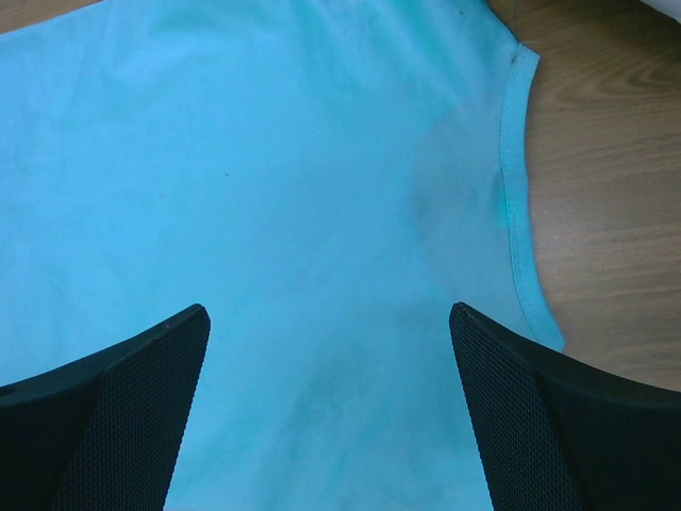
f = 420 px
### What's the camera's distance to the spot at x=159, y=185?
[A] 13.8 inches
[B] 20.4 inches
A

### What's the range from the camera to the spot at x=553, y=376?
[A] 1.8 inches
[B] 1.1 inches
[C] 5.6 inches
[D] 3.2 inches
D

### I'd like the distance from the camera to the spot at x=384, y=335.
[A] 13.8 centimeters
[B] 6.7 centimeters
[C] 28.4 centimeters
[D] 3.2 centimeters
C

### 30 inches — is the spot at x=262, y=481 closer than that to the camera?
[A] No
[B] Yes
B

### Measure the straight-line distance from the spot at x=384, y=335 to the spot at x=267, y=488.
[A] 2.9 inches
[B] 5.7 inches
B

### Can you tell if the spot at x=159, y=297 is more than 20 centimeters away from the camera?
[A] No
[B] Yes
B

